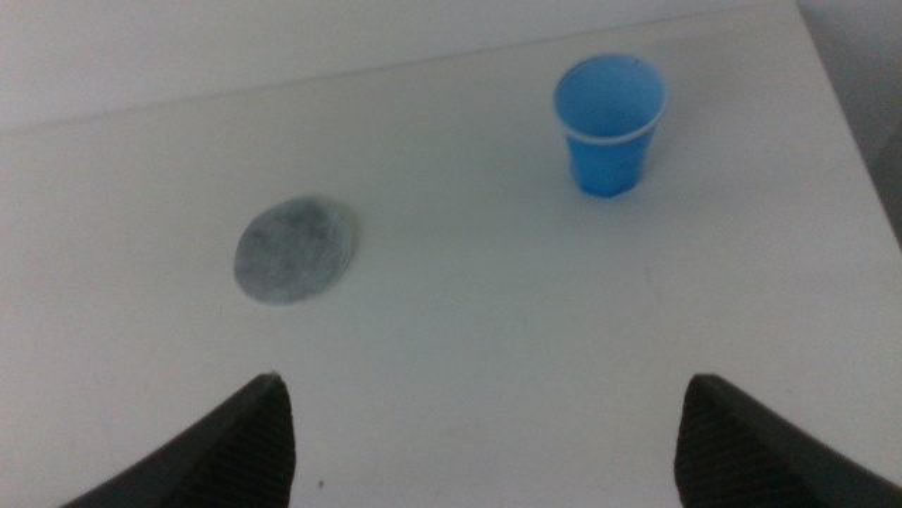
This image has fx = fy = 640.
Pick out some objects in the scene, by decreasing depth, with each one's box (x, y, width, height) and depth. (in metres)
- gray round stone: [234, 198, 120, 107]; 0.482 m
- blue plastic cup: [554, 54, 114, 144]; 0.422 m

